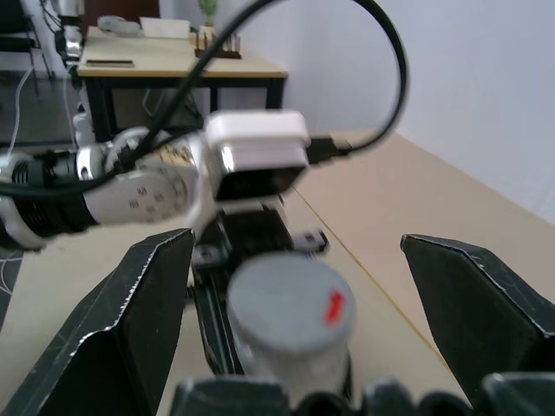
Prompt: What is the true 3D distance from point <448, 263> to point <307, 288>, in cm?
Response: Roughly 5.6cm in a straight line.

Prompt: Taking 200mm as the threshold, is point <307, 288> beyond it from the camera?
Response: No.

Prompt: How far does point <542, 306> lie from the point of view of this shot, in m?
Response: Depth: 0.060m.

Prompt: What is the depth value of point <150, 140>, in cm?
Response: Looks like 15.9cm.

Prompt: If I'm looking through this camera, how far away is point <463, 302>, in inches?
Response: Looks like 3.0in.

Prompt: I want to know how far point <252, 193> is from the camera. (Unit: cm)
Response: 17.3cm from the camera.

